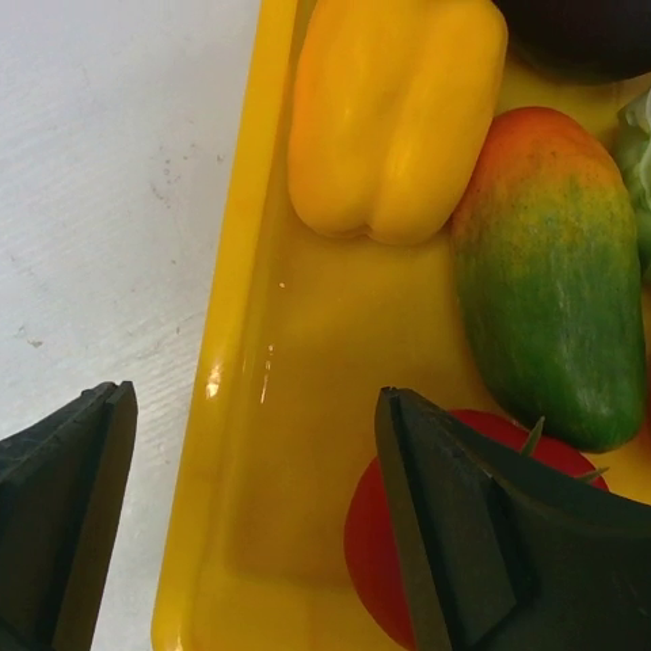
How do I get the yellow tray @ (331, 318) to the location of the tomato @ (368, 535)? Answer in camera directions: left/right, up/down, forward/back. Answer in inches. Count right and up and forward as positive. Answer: (+0.2, -2.6, -2.2)
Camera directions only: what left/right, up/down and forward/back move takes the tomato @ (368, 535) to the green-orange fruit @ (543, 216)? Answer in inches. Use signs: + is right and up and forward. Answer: (+2.2, +3.9, +0.1)
